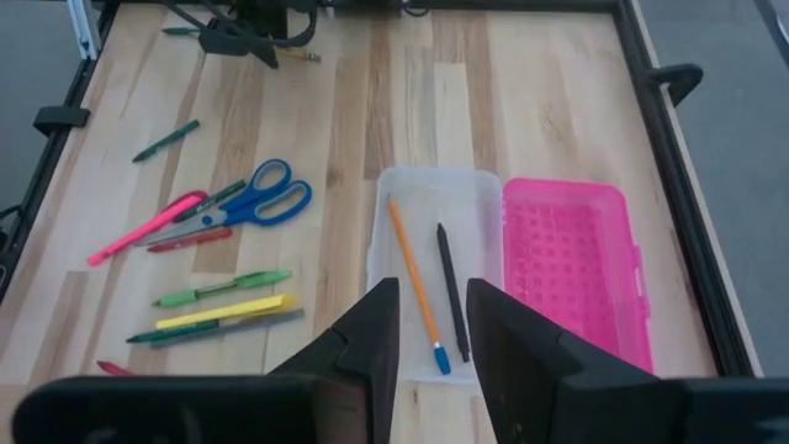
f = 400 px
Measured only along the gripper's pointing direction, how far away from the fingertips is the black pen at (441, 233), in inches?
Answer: 12.2 inches
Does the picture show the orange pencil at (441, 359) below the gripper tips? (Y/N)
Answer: Y
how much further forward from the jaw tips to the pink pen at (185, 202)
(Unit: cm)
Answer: 32.6 centimeters
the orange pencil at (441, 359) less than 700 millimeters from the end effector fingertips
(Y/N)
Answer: Y
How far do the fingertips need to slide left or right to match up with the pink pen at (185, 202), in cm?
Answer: 24.4 centimeters left
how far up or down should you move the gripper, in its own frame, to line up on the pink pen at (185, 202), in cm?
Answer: 7.7 centimeters down
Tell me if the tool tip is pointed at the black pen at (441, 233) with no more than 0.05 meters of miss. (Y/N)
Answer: N
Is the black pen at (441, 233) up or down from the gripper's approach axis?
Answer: down
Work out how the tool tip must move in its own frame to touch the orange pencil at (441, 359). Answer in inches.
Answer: 1.3 inches right; 7.8 inches down; 8.5 inches forward
